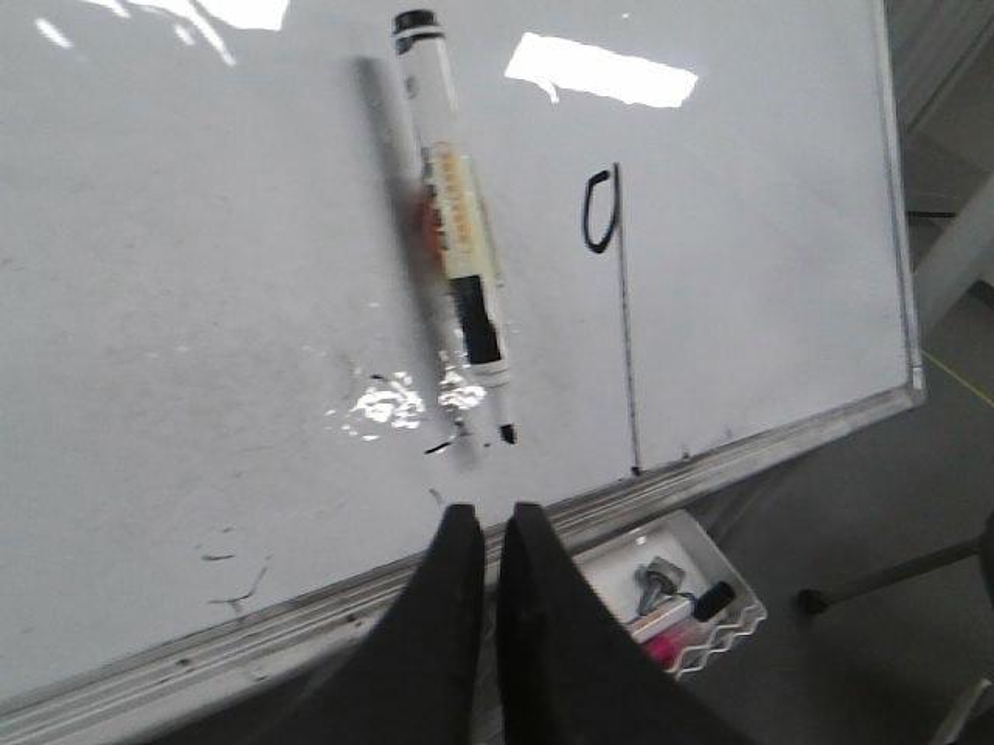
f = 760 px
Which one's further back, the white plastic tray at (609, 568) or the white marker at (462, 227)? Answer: white plastic tray
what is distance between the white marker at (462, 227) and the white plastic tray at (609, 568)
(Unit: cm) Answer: 37
